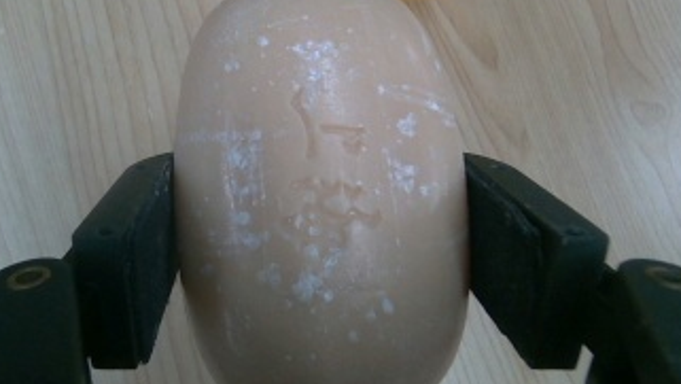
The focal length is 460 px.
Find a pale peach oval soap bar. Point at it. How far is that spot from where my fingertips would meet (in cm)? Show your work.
Where the fingertips would meet: pixel (315, 189), depth: about 11.2 cm
Pale peach oval soap bar: pixel (321, 202), depth: about 6.8 cm
Forward = object depth - fingertip depth = 6.8 - 11.2 = -4.4 cm
Right of the fingertips: about -0.3 cm
Down from the fingertips: about -0.1 cm
Distance = sqrt(forward^2 + right^2 + down^2) = sqrt((-4.4)^2 + (-0.3)^2 + (-0.1)^2) = 4.4 cm
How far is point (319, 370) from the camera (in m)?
0.068
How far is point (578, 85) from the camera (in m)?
0.193
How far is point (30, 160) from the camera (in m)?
0.177
